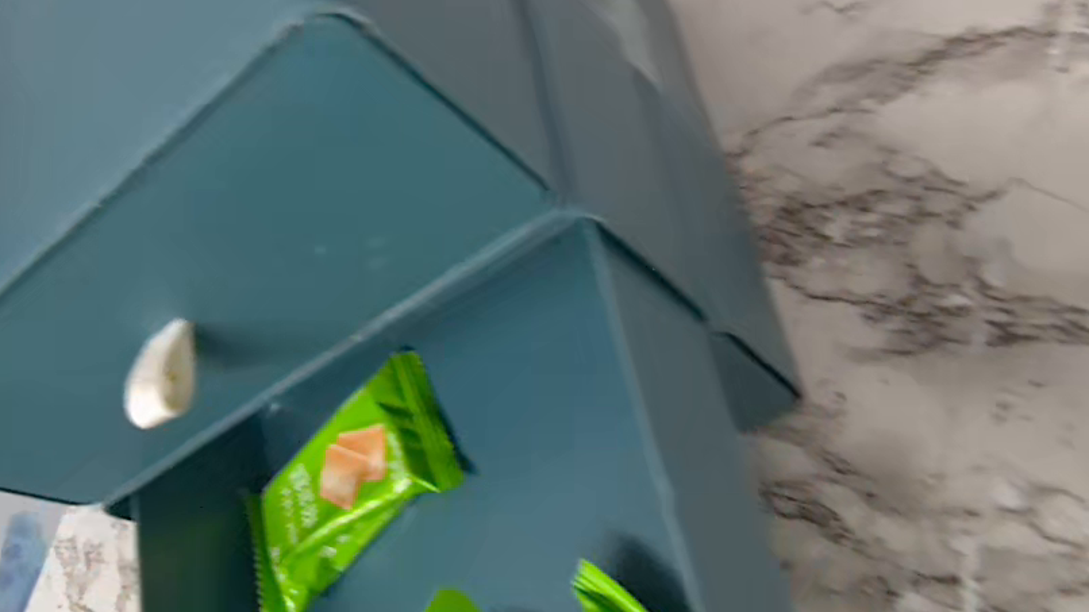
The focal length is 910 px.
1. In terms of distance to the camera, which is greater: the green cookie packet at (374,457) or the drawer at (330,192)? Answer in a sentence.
Between the green cookie packet at (374,457) and the drawer at (330,192), the object deeper in the scene is the green cookie packet.
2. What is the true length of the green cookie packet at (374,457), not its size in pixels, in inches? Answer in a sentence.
The real-world length of the green cookie packet at (374,457) comes to approximately 3.3 in.
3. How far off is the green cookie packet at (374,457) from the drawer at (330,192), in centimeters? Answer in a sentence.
The real-world distance between the drawer at (330,192) and the green cookie packet at (374,457) is approximately 12.8 cm.
